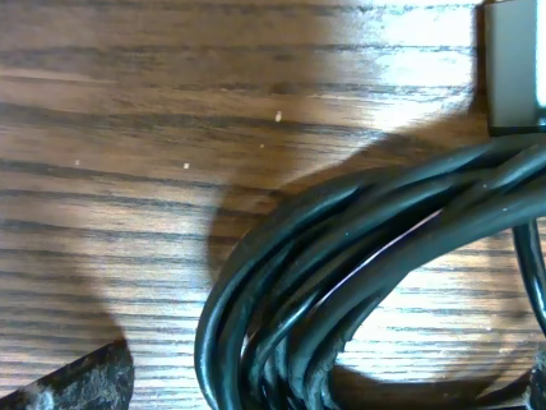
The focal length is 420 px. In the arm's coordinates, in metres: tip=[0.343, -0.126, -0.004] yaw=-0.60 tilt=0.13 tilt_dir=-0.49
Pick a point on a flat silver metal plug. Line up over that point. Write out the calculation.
Flat silver metal plug: pixel (522, 61)
Spot straight below the gripper: (331, 368)
Offset right in the picture ~ 0.032 m
Offset up in the picture ~ 0.067 m
Picture right, in the arm's axes = (cos(yaw), sin(yaw)) = (cos(-0.60), sin(-0.60)) = (0.825, -0.565)
Picture up, in the arm's axes = (-sin(yaw), cos(yaw)) = (0.565, 0.825)
Move = offset right * picture right + offset up * picture up = 0.032 * (0.825, -0.565) + 0.067 * (0.565, 0.825) = (0.064, 0.037) m
New position = tip + move = (0.343, -0.126) + (0.064, 0.037) = (0.407, -0.089) m
Length of the move = sqrt(0.064**2 + 0.037**2) = 0.074 m
Lined up before moving (within 0.02 m)? 0.074 >= 0.02, so no
